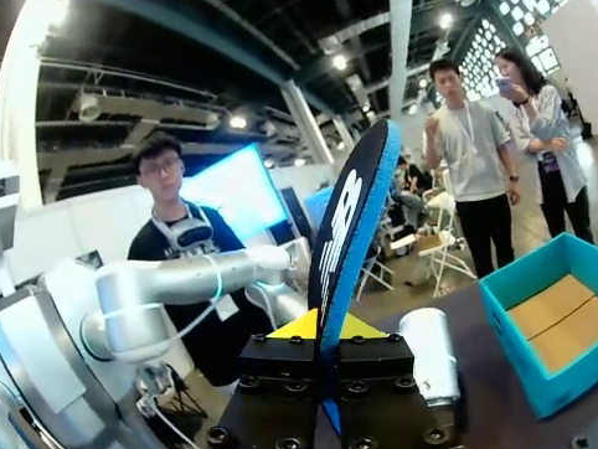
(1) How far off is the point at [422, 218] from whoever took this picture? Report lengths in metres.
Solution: 3.48
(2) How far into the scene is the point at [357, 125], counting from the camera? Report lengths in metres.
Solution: 7.18
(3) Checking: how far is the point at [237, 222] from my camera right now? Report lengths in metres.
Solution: 2.00
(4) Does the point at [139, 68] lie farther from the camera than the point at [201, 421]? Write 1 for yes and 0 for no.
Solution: 1
